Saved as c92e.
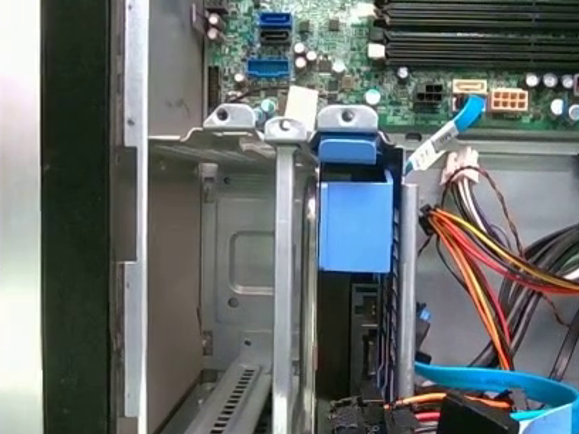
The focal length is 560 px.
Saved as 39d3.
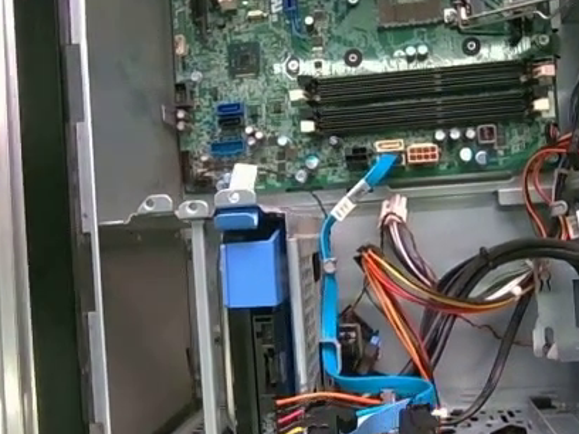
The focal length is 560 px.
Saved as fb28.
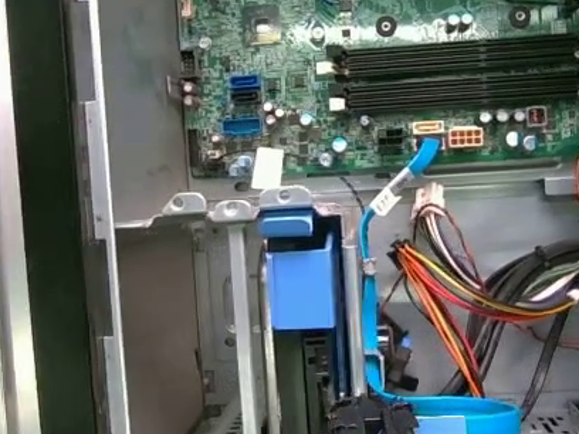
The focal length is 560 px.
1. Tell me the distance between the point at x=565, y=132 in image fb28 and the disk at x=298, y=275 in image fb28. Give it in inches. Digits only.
8.1
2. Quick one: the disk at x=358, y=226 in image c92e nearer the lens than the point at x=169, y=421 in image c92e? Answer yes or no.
Yes
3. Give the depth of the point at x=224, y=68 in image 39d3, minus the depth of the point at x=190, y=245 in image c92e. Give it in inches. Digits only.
3.1
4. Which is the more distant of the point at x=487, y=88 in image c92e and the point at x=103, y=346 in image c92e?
point at x=487, y=88 in image c92e
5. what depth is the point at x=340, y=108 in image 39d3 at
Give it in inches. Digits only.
14.1
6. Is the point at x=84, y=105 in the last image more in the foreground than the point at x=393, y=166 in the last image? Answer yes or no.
Yes
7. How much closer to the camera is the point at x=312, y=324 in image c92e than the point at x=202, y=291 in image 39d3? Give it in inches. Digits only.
2.5
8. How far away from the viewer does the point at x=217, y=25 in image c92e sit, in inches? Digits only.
11.8
